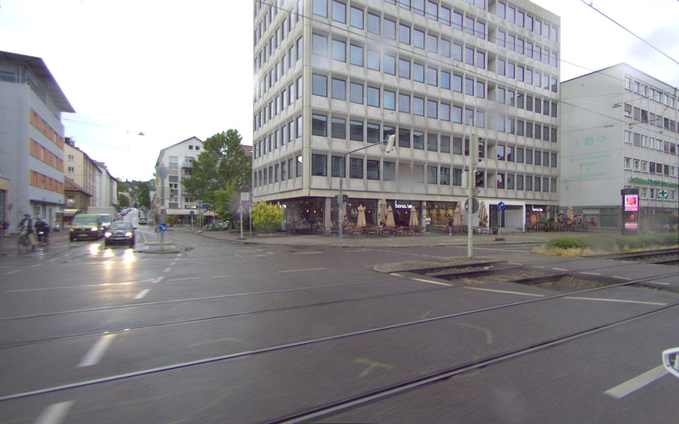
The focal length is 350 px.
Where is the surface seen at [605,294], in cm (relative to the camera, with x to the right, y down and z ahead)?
(488, 143, 645)

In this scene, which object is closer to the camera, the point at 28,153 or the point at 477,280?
the point at 477,280

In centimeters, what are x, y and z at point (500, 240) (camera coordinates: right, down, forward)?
(1129, 174, 2479)

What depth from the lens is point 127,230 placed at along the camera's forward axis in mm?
22555

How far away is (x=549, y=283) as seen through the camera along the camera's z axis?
8.50m

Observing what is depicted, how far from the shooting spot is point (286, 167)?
107 ft

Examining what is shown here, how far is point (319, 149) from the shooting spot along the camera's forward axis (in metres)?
29.9

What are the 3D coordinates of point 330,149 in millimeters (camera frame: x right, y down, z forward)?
(-1013, -5406, 30315)

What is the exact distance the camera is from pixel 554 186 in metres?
48.2

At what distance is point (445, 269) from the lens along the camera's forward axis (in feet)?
32.0

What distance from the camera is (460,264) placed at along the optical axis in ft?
35.7

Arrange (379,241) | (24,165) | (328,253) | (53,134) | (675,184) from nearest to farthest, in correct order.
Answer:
(328,253)
(379,241)
(24,165)
(53,134)
(675,184)

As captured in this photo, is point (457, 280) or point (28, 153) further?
point (28, 153)

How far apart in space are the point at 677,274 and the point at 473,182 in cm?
614

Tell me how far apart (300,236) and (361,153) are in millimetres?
10953

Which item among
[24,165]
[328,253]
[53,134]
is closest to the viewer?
[328,253]

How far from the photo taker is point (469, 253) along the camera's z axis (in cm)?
1314

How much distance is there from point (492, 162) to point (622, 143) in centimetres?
1682

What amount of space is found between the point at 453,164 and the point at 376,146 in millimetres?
10464

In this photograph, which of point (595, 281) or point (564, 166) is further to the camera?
point (564, 166)

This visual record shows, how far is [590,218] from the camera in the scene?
4517cm

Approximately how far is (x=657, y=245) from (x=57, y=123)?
65333mm

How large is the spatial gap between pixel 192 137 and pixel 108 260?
69.6 meters
